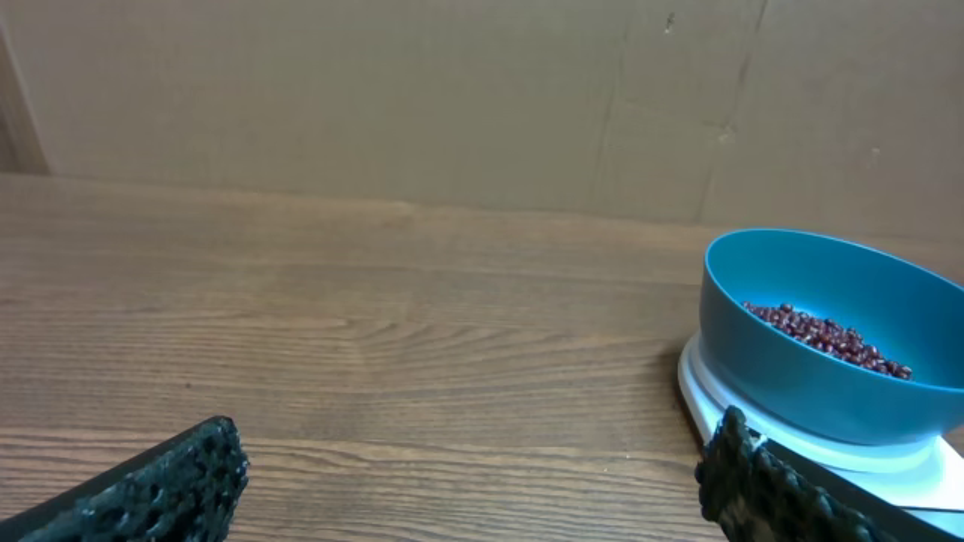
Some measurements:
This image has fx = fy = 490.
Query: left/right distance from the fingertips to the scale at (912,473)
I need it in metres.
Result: right by 0.245 m
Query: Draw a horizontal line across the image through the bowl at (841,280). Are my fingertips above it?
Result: no
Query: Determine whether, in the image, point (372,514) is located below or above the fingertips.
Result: below
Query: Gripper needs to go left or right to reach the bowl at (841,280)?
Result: right
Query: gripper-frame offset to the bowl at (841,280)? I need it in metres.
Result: right by 0.267 m, down by 0.093 m and forward by 0.252 m
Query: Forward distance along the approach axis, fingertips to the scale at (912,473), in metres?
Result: about 0.128 m
